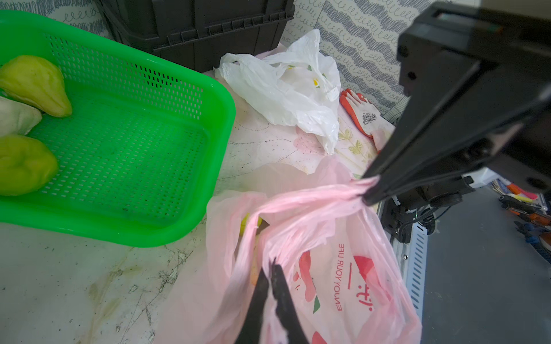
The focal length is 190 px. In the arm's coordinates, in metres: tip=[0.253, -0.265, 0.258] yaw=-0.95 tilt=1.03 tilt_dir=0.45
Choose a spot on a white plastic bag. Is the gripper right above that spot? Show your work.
White plastic bag: pixel (291, 92)
Spot straight below the gripper: (228, 285)
Offset right in the picture ≈ 0.082 m
Offset up in the picture ≈ 0.321 m
Picture right, in the arm's axes = (cos(yaw), sin(yaw)) = (cos(-0.95), sin(-0.95)) = (0.582, -0.813)
Picture up, in the arm's axes = (-sin(yaw), cos(yaw)) = (0.813, 0.582)
Move = offset right * picture right + offset up * picture up = 0.082 * (0.582, -0.813) + 0.321 * (0.813, 0.582) = (0.309, 0.120) m
New position = tip + move = (0.253, -0.265) + (0.309, 0.120) = (0.562, -0.145) m
Distance to move = sqrt(0.309^2 + 0.120^2) = 0.331 m
Lined up (within 0.02 m)? 0.331 >= 0.02, so no
